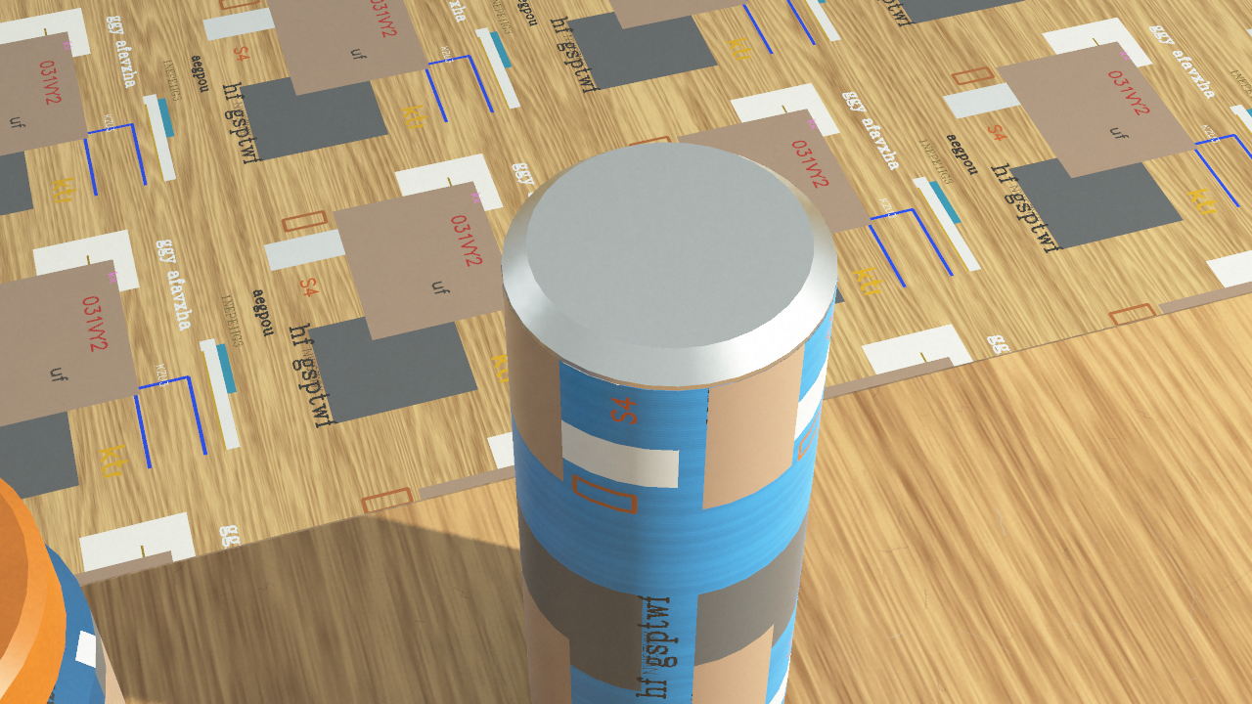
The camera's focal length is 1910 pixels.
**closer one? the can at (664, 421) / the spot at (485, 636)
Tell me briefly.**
The closer one is the can at (664, 421).

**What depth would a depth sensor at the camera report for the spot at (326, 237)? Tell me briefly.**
It's about 145.5cm away.

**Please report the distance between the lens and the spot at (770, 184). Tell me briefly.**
Maybe 30.6cm.

